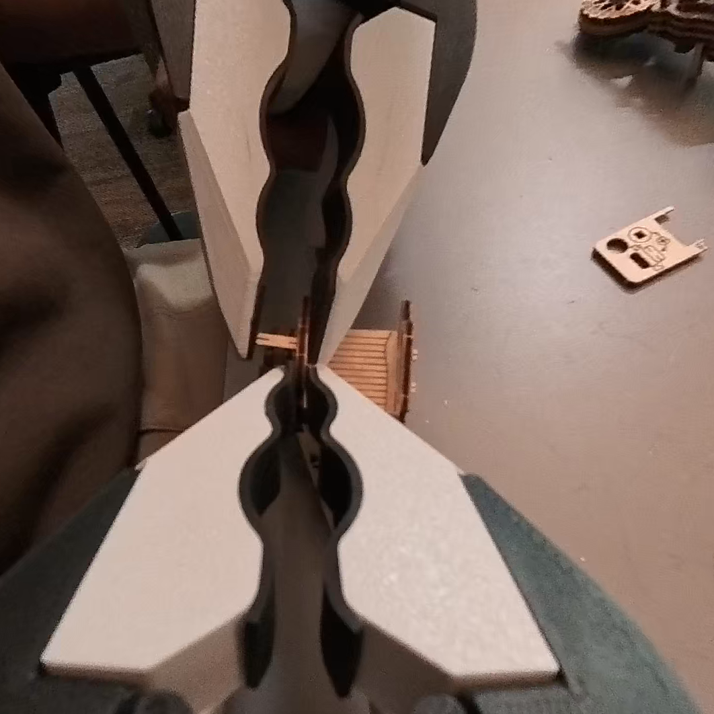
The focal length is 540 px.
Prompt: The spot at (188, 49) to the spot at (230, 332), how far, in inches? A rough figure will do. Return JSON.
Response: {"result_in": 3}

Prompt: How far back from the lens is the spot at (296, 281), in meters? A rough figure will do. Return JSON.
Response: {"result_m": 0.22}

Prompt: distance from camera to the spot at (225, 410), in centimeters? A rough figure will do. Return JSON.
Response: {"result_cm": 11}

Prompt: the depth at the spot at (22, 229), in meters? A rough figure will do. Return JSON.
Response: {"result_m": 0.23}

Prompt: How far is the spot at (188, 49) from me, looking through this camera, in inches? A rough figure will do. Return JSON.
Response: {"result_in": 6}

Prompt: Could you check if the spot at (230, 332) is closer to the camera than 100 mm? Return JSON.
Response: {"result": false}

